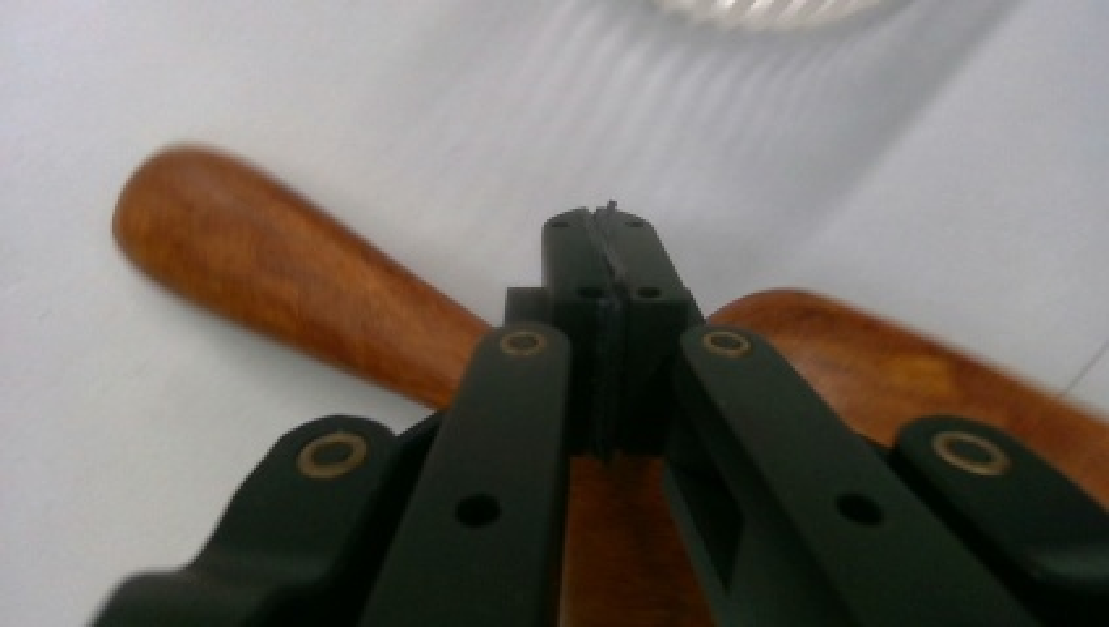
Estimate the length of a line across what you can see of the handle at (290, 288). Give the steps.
Actual span ≈ 2.7 cm
Endpoints: (266, 333), (328, 218)
Span in pixels = √((328 - 266)² + (333 - 218)²) = 131 px
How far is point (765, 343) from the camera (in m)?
0.081
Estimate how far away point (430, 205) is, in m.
0.125
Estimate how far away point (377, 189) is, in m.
0.124
